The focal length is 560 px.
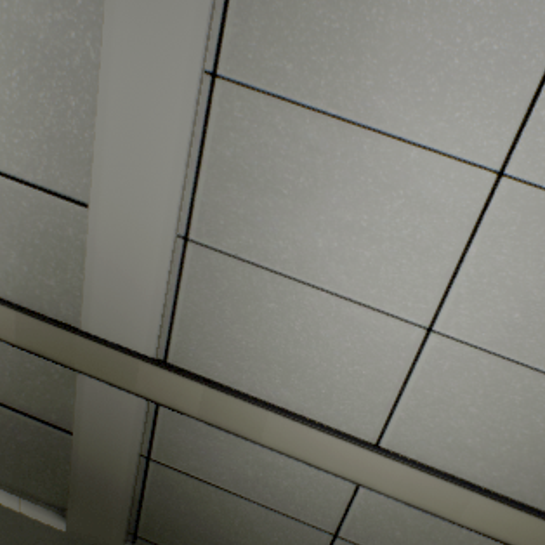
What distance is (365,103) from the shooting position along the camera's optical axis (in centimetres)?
151

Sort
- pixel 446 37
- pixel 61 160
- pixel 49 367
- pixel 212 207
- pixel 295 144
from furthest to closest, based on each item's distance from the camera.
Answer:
1. pixel 49 367
2. pixel 61 160
3. pixel 212 207
4. pixel 295 144
5. pixel 446 37

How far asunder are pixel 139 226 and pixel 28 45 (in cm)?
59

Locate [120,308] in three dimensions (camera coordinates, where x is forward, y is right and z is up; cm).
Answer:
(196, -52, -14)

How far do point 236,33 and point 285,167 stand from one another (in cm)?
36

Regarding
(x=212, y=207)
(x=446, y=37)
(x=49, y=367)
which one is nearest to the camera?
(x=446, y=37)

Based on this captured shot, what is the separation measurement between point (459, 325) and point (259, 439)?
82cm

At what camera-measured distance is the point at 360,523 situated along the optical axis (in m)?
2.00

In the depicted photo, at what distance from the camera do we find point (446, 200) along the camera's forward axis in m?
1.53

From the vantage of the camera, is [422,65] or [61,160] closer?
[422,65]

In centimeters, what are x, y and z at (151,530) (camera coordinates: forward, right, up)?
(236, -53, -115)

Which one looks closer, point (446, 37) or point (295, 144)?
point (446, 37)

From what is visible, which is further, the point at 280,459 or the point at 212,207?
the point at 280,459

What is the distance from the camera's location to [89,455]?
2.27 metres

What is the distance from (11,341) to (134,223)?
29.9 inches

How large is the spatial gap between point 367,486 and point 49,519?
1.57 meters

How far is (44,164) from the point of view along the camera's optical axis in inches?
74.4

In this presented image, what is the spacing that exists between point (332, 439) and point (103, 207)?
1.07 m

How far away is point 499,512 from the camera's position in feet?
5.73

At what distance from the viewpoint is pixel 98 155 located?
1.78 meters

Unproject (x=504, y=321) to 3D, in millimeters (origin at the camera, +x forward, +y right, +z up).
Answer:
(1582, 682, -152)

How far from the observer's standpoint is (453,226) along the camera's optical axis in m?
1.54

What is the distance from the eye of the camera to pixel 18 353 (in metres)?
2.23
